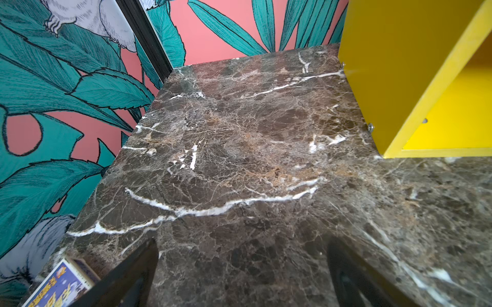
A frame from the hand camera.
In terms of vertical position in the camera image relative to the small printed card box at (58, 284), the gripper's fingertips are further up.
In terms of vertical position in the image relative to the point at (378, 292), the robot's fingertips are further up.
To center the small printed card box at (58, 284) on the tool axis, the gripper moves 15.5 cm left and 7.5 cm down.
